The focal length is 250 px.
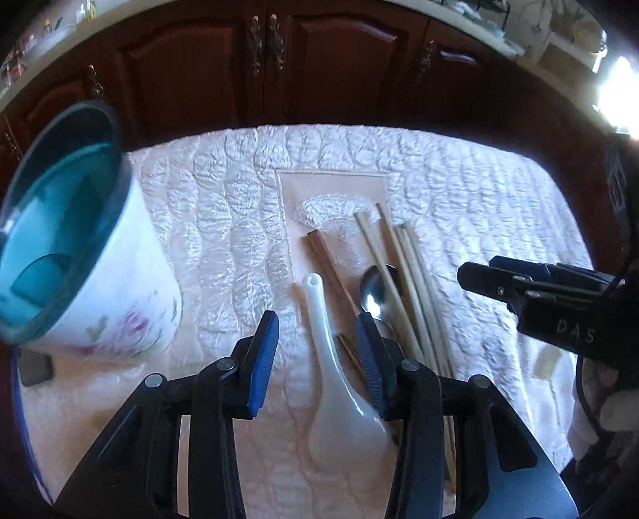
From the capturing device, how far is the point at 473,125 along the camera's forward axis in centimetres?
66.7

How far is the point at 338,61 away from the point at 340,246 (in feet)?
1.727

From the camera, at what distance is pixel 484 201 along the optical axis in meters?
0.237

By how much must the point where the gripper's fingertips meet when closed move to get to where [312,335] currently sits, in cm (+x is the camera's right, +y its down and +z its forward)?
(-0.2, 1.5, 3.2)

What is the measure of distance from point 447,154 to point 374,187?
0.360 ft

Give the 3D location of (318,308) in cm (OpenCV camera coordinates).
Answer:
(0.1, 3.2, 17.0)

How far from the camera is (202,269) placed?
0.182 m

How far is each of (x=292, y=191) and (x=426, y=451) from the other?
7.89 inches

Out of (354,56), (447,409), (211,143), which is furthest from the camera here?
(354,56)

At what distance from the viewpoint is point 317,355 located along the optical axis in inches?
6.16

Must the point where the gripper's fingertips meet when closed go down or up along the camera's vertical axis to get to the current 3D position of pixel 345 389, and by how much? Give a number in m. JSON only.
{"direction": "down", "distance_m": 0.048}

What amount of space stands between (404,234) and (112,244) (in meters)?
0.210

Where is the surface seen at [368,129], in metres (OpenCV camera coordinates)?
(0.052, -0.134, 0.220)

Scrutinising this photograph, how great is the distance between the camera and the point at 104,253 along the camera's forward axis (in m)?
0.065

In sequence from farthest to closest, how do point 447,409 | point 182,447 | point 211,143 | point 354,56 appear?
point 354,56 → point 211,143 → point 182,447 → point 447,409

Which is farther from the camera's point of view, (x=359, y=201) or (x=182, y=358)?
(x=359, y=201)

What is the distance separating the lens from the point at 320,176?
20.8cm

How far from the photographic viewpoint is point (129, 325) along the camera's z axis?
9.4cm

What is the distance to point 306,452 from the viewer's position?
0.122 metres

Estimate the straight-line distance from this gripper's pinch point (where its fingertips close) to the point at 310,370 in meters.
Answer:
0.042

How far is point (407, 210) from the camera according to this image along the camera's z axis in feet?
0.723

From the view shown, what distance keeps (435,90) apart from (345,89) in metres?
0.291

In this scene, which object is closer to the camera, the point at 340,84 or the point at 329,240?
the point at 329,240

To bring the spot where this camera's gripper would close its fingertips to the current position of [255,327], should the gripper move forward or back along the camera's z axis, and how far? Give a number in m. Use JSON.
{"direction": "forward", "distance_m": 0.032}

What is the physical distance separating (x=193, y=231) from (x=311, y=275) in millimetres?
109

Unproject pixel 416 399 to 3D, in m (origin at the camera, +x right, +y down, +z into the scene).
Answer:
(0.030, 0.041, 0.061)

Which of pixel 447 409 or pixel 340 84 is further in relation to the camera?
pixel 340 84
